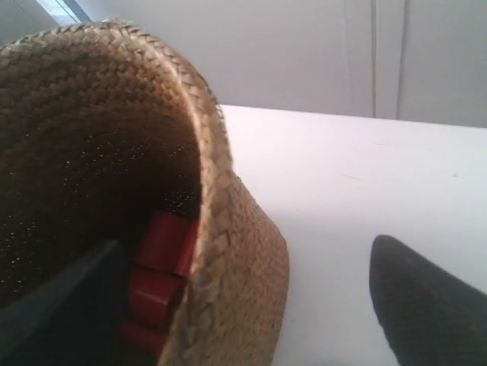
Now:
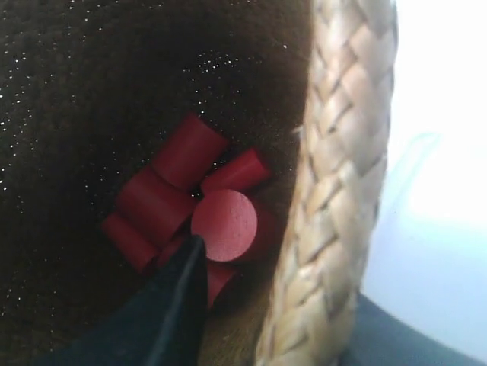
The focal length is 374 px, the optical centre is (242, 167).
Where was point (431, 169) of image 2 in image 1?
out of view
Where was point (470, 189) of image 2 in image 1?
out of view
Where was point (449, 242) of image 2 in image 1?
out of view
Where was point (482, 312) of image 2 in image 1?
out of view
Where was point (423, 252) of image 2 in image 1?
out of view
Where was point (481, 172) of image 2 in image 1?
out of view
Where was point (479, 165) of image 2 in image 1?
out of view
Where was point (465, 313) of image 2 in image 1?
out of view
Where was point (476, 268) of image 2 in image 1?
out of view
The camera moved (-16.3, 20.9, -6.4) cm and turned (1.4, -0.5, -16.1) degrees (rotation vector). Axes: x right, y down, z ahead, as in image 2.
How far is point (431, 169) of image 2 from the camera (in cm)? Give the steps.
Match in image 1: out of view, so can't triangulate
Depth by eye: about 34.7 cm
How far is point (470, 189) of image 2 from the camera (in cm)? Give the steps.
Match in image 1: out of view, so can't triangulate
Depth by eye: about 33.2 cm
